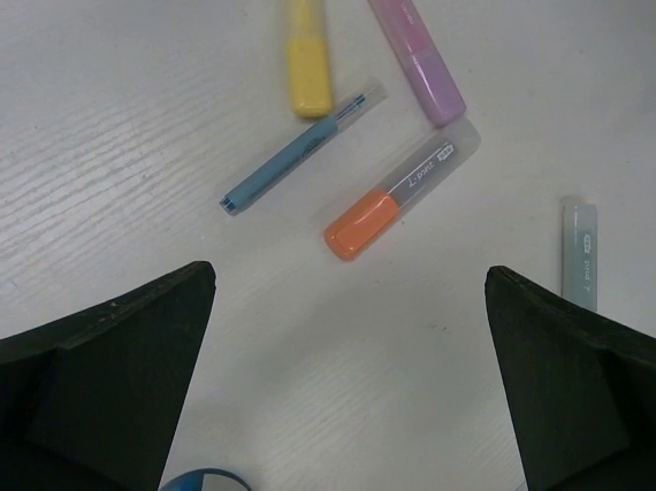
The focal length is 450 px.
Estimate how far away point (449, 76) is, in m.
0.277
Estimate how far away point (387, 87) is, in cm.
28.1
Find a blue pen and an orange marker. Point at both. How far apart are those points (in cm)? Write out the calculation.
Blue pen: at (349, 110), depth ≈ 27.2 cm
Orange marker: at (372, 215), depth ≈ 26.0 cm
Gap in the image plane ≈ 6.5 cm
Depth gap = 27.2 - 26.0 = 1.2 cm
Distance = √(gap in the image plane² + depth gap²) = √(6.5² + 1.2²) = 6.6 cm
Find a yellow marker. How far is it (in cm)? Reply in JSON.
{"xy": [307, 60], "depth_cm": 25.3}
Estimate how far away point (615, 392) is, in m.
0.073
